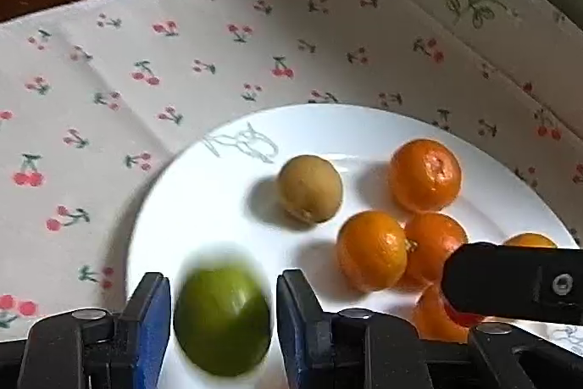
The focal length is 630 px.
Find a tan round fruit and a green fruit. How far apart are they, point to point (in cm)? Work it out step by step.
Tan round fruit: at (309, 182), depth ≈ 25.3 cm
Green fruit: at (219, 304), depth ≈ 14.1 cm
Offset across the image ≈ 4.0 cm
Depth offset = 25.3 - 14.1 = 11.2 cm
Straight-line distance = sqrt(offset across the image^2 + depth offset^2) = sqrt(4.0^2 + 11.2^2) = 11.9 cm
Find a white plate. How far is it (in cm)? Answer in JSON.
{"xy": [210, 205], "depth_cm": 25.8}
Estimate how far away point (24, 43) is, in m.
0.321
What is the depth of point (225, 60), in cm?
34.6
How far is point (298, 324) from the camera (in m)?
0.118
